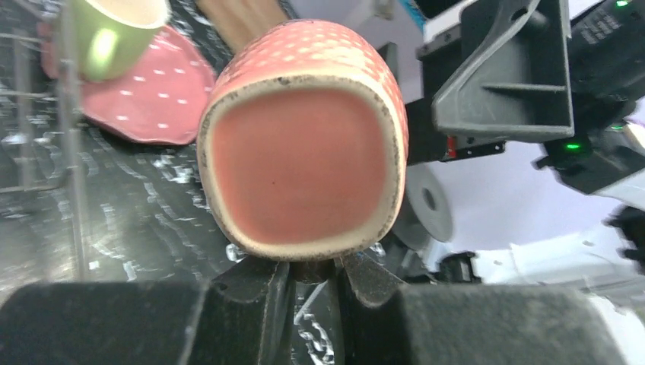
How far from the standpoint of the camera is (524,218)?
766 mm

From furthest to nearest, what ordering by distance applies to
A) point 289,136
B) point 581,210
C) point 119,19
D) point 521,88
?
point 581,210 → point 119,19 → point 521,88 → point 289,136

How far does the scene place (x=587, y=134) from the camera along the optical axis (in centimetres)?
26.0

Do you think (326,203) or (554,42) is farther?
(554,42)

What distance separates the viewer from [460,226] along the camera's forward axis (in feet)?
2.788

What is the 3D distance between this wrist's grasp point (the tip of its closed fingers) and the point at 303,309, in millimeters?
328

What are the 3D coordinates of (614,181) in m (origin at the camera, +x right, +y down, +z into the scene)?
(0.252, -0.004, 0.275)

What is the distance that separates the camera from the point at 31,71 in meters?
0.319

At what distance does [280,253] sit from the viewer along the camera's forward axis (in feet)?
0.281

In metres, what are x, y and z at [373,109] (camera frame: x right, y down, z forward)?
(0.012, -0.016, 0.070)

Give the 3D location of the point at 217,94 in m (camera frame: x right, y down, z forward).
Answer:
(-0.023, -0.021, 0.075)

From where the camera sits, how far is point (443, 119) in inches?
5.47

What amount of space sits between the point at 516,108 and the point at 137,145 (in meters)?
0.365

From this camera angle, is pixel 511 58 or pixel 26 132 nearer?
pixel 511 58

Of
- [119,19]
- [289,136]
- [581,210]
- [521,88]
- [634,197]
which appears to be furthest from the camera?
[581,210]

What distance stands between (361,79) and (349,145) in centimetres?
1.4

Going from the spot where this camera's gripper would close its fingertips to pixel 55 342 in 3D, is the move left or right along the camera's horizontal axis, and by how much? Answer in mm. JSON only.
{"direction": "left", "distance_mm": 22}

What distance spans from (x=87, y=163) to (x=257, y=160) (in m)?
0.326

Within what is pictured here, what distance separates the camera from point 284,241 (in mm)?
86

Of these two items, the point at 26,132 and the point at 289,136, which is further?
the point at 26,132

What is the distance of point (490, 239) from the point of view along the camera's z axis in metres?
0.828

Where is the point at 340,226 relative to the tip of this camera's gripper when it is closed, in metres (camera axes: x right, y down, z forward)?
(0.008, -0.007, -0.067)

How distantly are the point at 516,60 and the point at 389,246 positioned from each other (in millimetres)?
529

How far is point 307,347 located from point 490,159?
0.583m

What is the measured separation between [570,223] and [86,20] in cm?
91.4

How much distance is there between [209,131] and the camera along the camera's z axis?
7.6 cm

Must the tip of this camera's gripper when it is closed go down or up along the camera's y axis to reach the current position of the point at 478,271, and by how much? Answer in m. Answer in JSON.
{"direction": "down", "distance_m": 0.122}
